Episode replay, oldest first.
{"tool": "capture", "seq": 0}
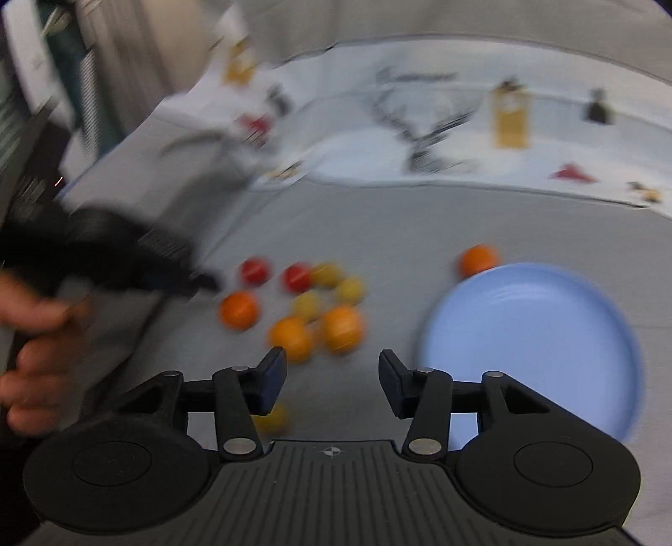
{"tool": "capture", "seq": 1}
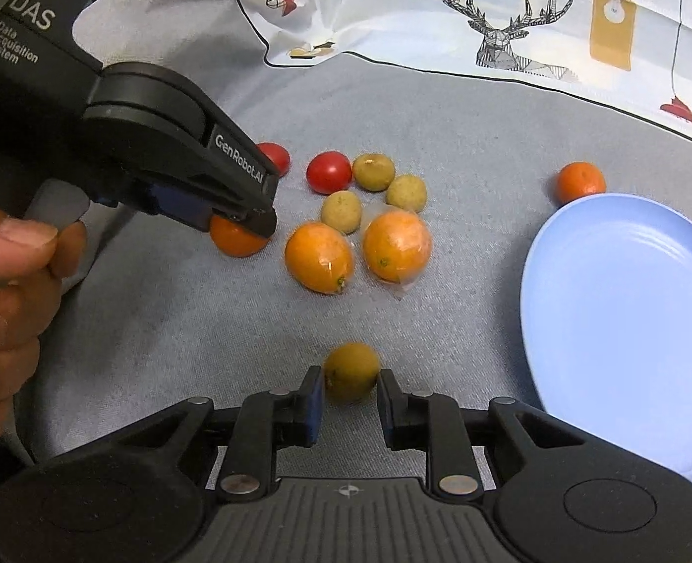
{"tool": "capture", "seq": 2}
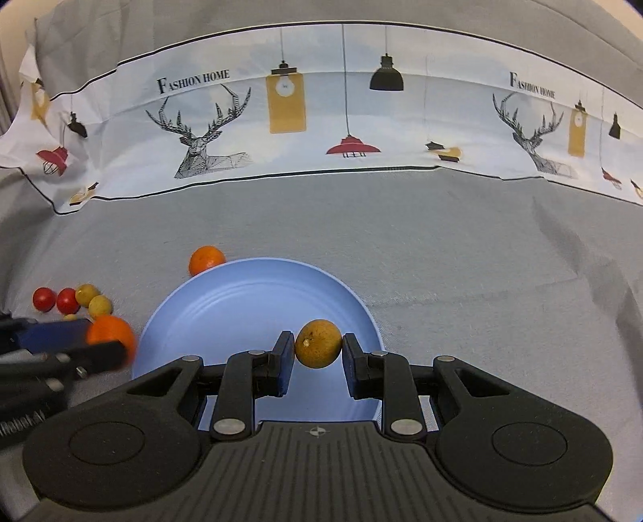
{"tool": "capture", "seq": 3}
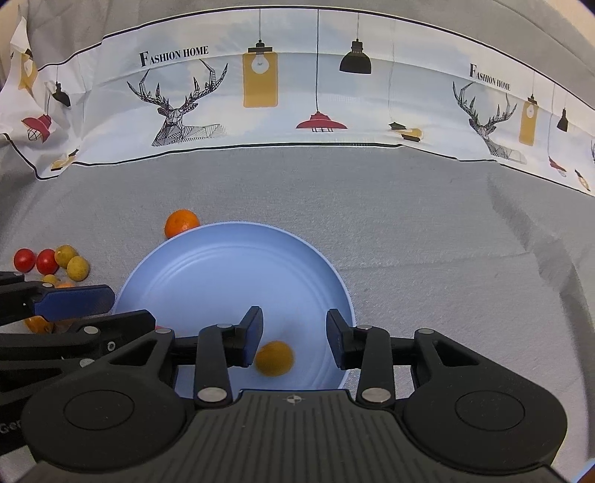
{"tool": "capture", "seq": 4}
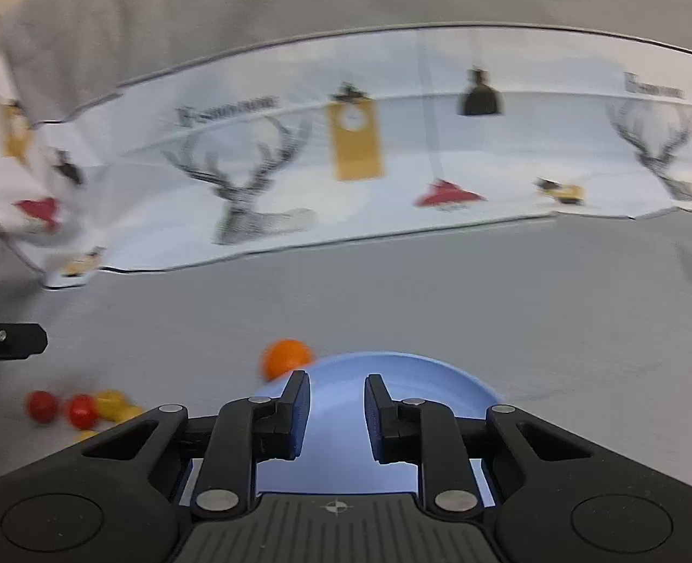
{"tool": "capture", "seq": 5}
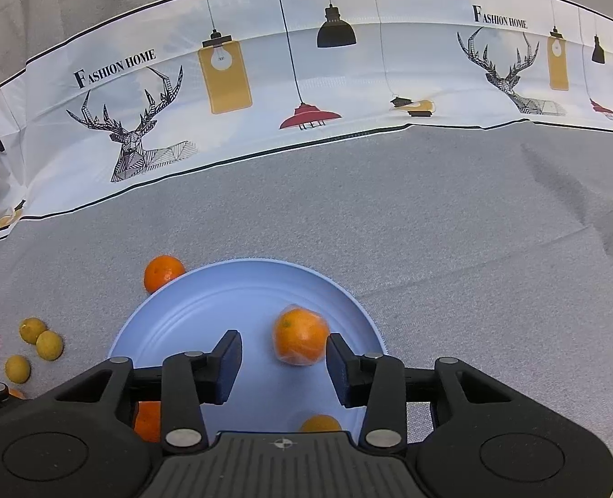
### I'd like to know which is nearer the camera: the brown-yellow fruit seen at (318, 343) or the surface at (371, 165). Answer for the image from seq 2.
That would be the brown-yellow fruit seen at (318, 343).

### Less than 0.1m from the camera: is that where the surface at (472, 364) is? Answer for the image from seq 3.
Yes

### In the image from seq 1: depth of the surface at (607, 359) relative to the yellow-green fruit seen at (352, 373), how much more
Roughly 0.023m.

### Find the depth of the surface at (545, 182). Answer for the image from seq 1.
0.242m from the camera.

